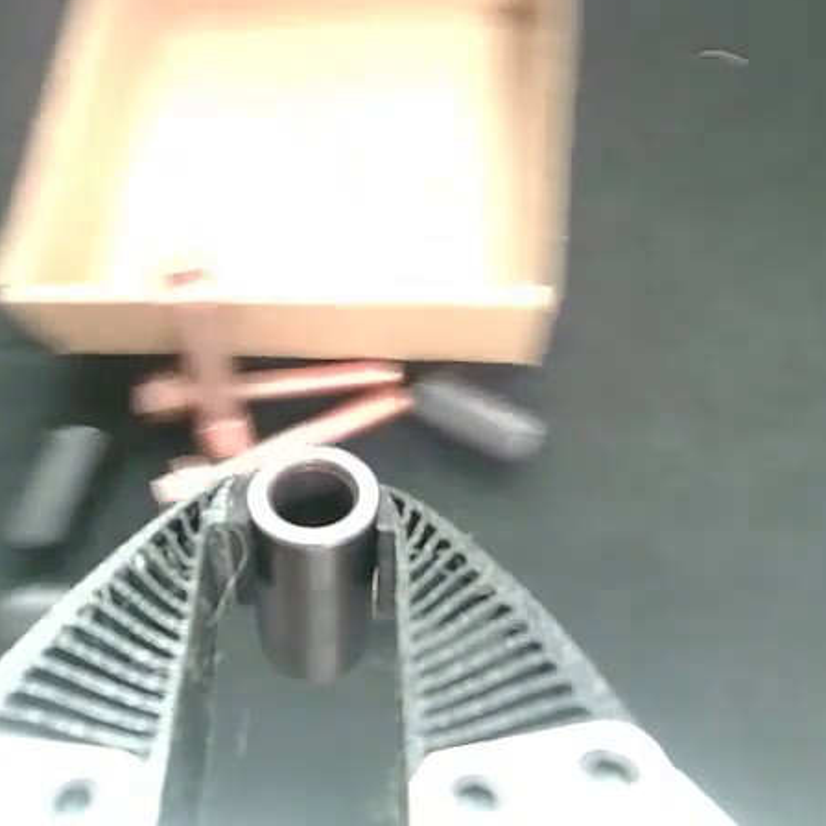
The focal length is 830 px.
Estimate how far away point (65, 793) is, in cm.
7.3
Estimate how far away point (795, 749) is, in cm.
21.3
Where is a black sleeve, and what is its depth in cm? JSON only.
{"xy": [314, 578], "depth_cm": 12.1}
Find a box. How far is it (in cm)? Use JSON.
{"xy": [279, 319], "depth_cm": 23.9}
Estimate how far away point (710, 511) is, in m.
0.238
